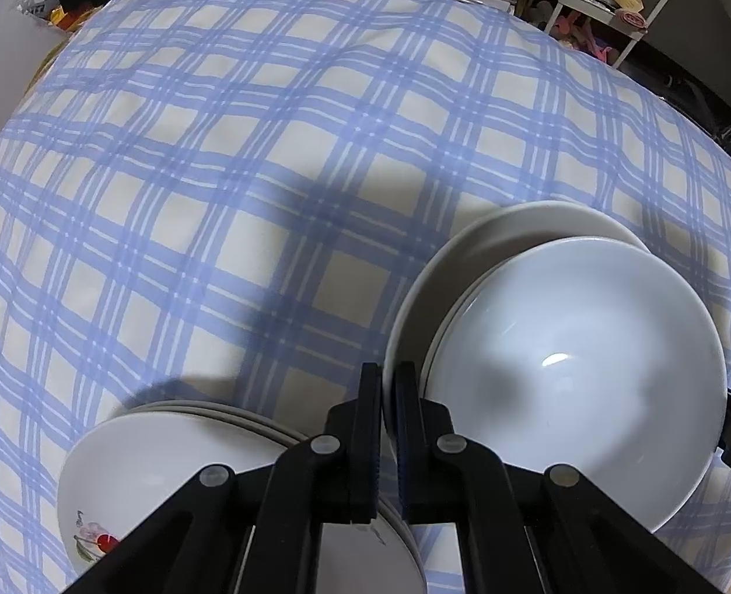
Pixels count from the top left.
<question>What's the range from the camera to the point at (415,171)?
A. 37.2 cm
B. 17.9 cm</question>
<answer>B. 17.9 cm</answer>
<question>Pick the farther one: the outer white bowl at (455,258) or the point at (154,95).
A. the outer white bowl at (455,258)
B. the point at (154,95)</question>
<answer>B. the point at (154,95)</answer>
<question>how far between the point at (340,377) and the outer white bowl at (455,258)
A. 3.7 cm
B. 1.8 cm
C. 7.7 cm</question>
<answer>C. 7.7 cm</answer>
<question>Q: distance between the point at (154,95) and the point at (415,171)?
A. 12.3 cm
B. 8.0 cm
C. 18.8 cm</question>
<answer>C. 18.8 cm</answer>
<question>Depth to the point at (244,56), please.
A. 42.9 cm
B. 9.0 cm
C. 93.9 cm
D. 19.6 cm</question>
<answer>D. 19.6 cm</answer>
